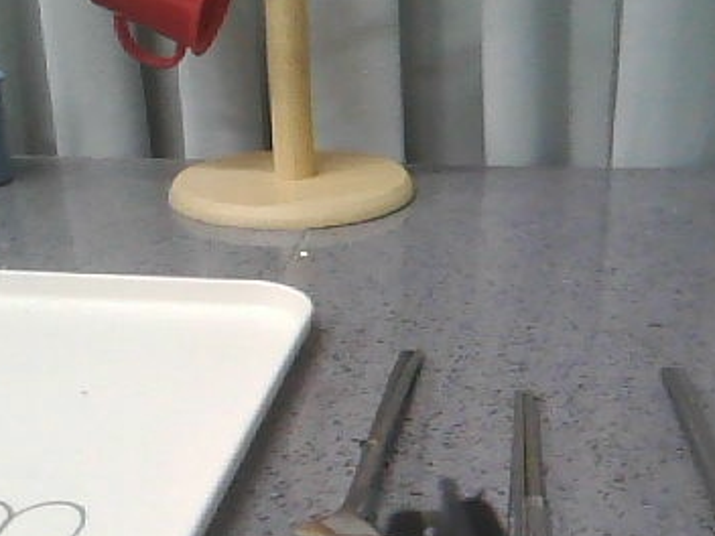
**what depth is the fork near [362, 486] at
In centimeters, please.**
Around 30 centimeters.

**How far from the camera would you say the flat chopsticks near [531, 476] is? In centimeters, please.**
31 centimeters from the camera.

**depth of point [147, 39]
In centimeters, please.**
Maybe 65 centimeters.

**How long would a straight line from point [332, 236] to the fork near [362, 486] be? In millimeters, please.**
Around 262 millimeters, point to point.

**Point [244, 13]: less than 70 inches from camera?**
yes

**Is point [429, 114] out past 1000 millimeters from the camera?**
no

